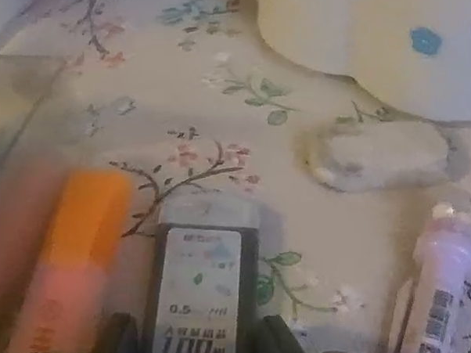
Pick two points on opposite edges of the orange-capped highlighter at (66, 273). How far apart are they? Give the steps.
Physical size ≈ 2.2 cm
Endpoints: (38, 264), (105, 287)
Size in pixels = √((105 − 38)² + (287 − 264)²) = 71 px
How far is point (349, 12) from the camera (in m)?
0.202
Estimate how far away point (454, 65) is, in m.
0.186
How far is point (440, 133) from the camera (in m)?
0.208
